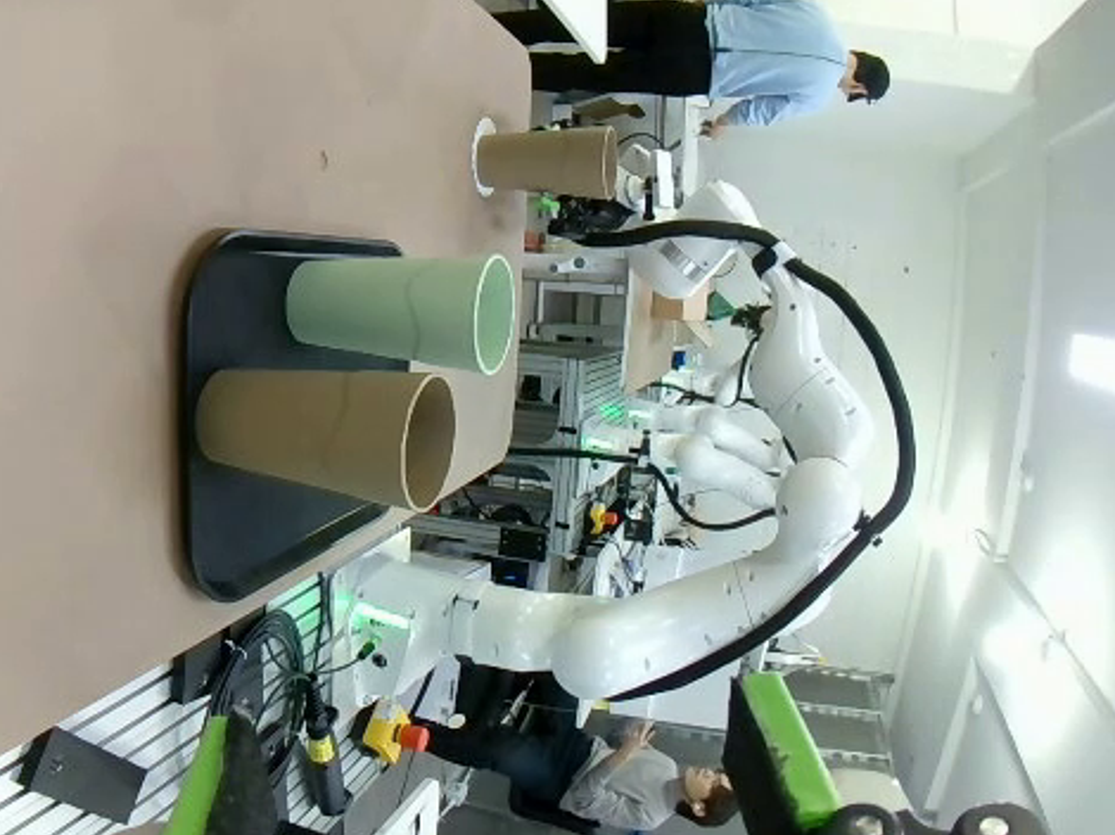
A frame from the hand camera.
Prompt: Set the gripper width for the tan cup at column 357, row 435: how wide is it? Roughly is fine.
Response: 73 mm

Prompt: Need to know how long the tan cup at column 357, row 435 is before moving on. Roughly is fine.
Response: 169 mm

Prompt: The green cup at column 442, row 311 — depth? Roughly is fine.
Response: 581 mm

